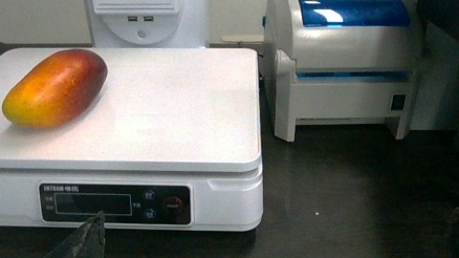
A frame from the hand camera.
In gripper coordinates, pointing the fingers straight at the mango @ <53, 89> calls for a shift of 17 centimeters to the left and 9 centimeters down.
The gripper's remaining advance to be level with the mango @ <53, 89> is 27 centimeters.
